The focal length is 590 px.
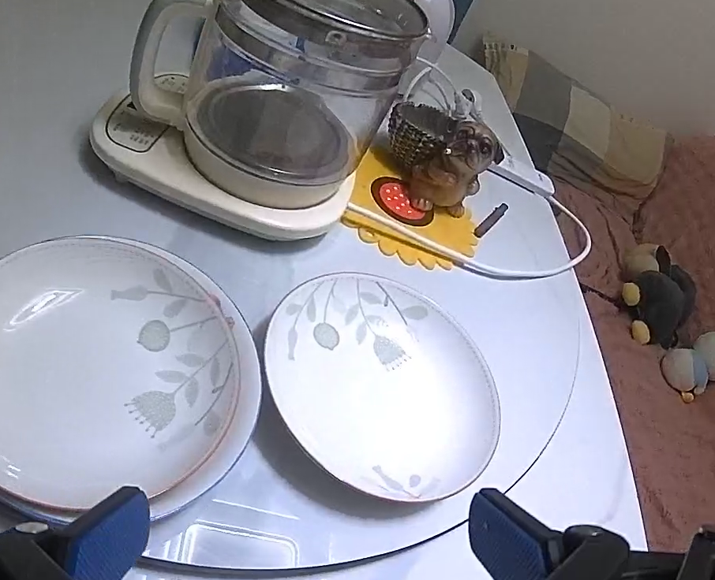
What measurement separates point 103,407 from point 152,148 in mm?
231

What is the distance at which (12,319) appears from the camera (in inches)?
12.45

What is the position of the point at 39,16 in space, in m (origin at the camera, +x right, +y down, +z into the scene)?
(-0.384, -0.357, 0.605)

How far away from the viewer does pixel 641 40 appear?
1.628 metres

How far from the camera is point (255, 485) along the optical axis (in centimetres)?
34.7

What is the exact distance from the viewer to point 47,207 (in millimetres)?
415

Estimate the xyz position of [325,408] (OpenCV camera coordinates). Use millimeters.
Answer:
(-22, 81, 399)

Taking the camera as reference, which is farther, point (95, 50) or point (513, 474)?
point (95, 50)

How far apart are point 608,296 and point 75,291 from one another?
1338 millimetres

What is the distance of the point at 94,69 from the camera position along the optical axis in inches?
22.05

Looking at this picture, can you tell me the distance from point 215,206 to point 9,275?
0.172 metres

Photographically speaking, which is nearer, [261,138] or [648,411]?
[261,138]

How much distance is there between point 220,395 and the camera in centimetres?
33.3

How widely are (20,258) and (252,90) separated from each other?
0.192 m

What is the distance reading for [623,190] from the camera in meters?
1.768

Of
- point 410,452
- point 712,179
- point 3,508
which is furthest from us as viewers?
point 712,179

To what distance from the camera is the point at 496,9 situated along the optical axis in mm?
1616

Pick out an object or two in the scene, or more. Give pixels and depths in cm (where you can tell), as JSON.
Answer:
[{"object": "yellow mat", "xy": [440, 238], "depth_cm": 58.7}, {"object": "single floral plate", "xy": [380, 388], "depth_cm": 43.4}, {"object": "white cable", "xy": [586, 239]}]
